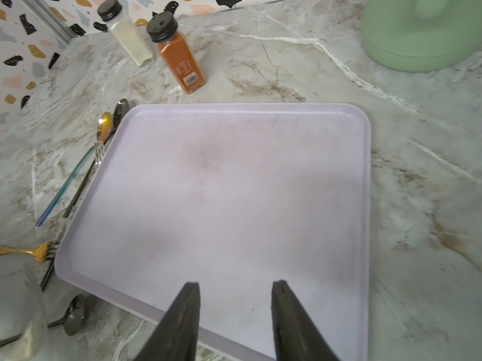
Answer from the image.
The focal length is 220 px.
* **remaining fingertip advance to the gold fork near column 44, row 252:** 17 cm
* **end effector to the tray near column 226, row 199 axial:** 16 cm
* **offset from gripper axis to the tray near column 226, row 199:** left 1 cm / down 7 cm
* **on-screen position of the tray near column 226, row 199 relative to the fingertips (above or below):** above
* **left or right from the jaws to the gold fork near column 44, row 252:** left
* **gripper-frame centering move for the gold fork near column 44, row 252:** left 29 cm / down 16 cm
